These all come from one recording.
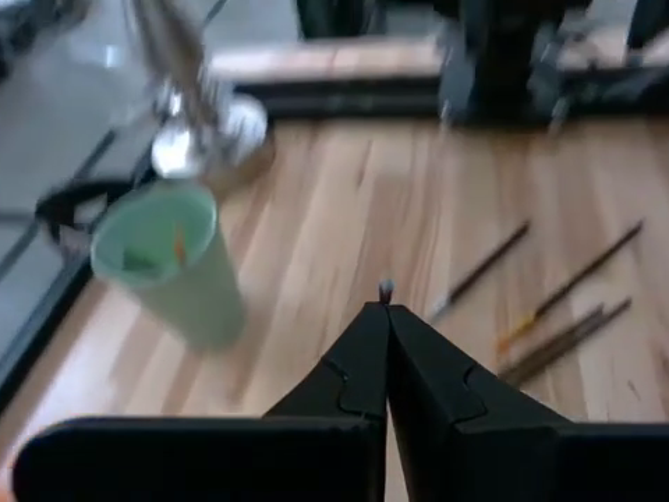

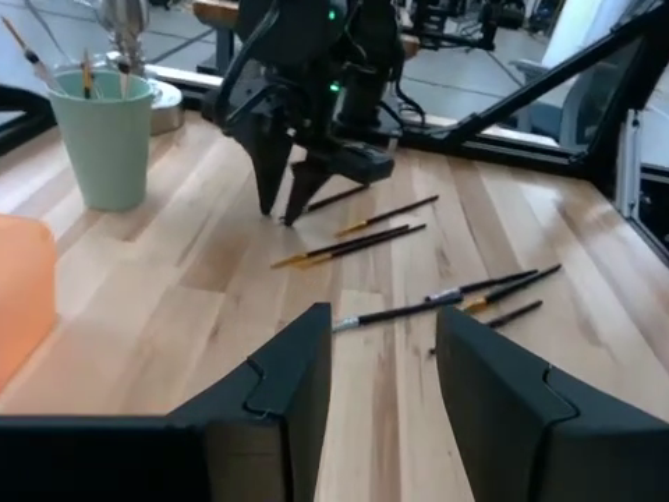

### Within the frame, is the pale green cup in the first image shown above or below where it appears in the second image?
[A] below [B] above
A

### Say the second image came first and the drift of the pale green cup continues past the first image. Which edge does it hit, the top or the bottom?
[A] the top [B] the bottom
B

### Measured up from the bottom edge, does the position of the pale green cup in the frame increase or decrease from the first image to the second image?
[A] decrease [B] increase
B

